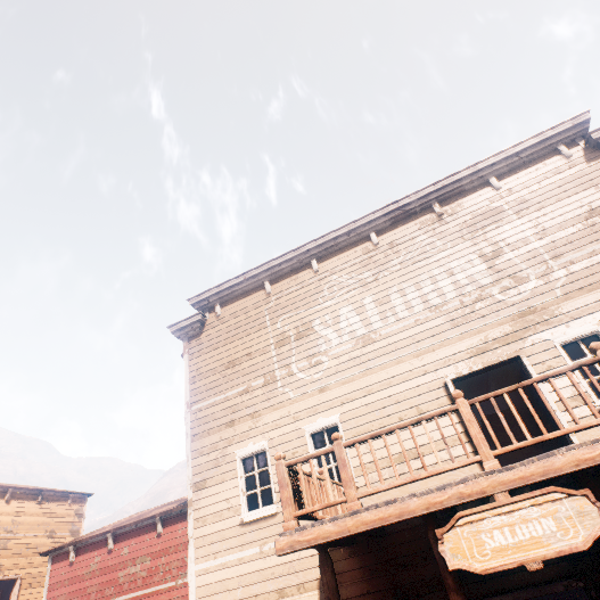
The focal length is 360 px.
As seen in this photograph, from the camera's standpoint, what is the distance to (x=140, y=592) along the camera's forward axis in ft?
37.5

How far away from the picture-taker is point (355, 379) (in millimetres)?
9138

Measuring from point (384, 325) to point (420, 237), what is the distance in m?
2.95

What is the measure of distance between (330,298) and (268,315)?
2087 mm

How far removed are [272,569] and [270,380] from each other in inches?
174

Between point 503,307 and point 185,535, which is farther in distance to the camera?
point 185,535

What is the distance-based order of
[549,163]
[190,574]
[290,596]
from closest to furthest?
[290,596], [190,574], [549,163]

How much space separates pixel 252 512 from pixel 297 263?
721cm

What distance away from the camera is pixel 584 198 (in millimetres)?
9152

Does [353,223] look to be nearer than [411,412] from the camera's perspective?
No

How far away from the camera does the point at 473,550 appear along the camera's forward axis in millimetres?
3974

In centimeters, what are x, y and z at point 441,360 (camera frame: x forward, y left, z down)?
(850, -337, 146)

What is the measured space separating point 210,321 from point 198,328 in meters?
0.43

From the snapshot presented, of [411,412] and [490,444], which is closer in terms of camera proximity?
[411,412]

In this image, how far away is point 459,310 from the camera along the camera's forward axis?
353 inches

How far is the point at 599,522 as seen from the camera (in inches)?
144

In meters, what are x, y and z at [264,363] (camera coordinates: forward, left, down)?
(10.53, 1.02, 1.89)

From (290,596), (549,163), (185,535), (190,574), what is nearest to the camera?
(290,596)

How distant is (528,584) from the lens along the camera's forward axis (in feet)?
19.3

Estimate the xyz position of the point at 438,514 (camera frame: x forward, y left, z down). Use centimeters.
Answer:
(693, -278, 429)

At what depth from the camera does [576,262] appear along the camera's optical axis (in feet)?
27.5

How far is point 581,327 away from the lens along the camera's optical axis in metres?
7.61

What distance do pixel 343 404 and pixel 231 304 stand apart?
5.37 metres
